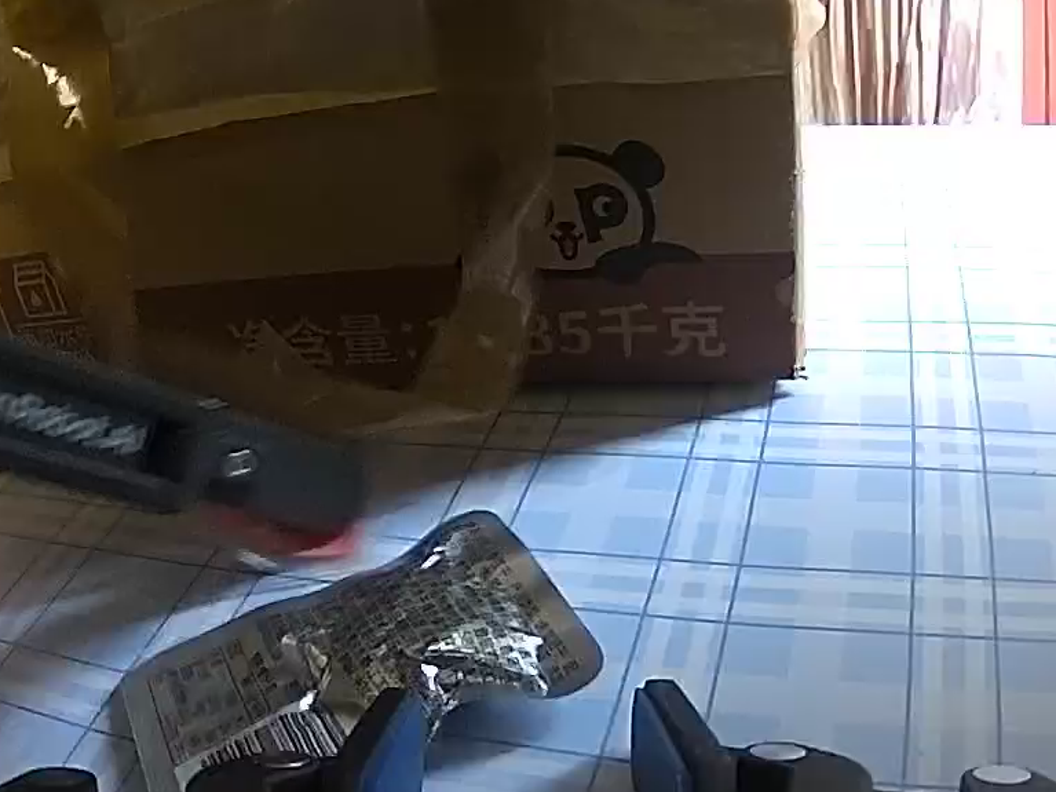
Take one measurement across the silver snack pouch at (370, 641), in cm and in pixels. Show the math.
Actual size ≈ 7.9 cm
Edge pixels: (125, 706), (559, 592)
Size in the image = √((559 - 125)² + (706 - 592)²) = 449 px
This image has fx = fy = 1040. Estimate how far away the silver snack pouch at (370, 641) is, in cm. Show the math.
Distance from the camera = focal length × actual size / size in the image = 1040 × 7.9 / 449 = 18.3 cm
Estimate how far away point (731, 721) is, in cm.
17.4
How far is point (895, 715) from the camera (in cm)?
16.8
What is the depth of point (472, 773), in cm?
16.3
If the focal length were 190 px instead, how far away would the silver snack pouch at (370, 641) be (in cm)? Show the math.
Distance from the camera = focal length × actual size / size in the image = 190 × 7.9 / 449 = 3.3 cm
